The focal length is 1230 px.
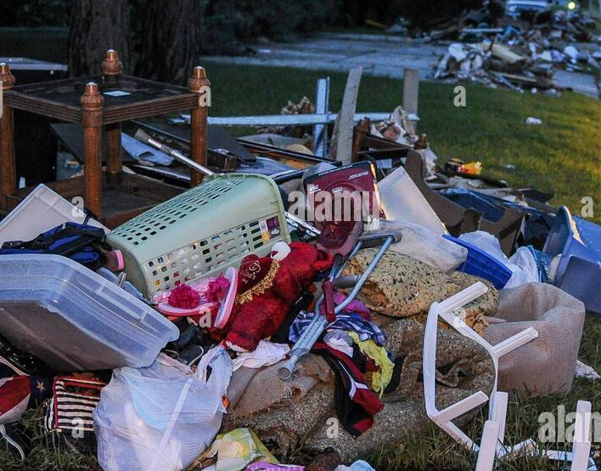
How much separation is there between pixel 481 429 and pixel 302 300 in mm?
975

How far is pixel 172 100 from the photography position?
6798mm

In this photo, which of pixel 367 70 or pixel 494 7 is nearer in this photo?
pixel 367 70

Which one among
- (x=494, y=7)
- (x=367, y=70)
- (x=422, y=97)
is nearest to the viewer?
(x=422, y=97)

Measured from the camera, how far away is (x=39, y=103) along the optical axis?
648 centimetres

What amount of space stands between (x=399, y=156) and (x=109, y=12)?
3815 mm

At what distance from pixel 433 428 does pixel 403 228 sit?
1.24 m

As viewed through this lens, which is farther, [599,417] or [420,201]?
[420,201]

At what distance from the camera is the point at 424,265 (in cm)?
574

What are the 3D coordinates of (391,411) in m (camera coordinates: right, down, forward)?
(0.38, 0.73, 5.10)

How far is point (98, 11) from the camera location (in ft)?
36.3

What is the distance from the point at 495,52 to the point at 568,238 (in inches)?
682

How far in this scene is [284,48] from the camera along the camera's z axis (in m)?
26.9

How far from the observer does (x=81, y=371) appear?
504 centimetres

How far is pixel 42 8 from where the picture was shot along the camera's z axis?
2005 cm

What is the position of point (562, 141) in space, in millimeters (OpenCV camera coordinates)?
(3115, -1116, 14550)

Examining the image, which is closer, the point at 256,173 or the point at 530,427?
the point at 530,427

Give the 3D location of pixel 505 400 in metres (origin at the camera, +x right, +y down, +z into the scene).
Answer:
(0.81, 0.65, 4.84)

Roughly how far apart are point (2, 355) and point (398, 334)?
170cm

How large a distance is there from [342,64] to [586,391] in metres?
17.9

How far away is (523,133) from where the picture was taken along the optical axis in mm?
14789

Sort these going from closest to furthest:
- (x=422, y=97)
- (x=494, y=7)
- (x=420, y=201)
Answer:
(x=420, y=201)
(x=422, y=97)
(x=494, y=7)

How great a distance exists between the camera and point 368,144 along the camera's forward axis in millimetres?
8653
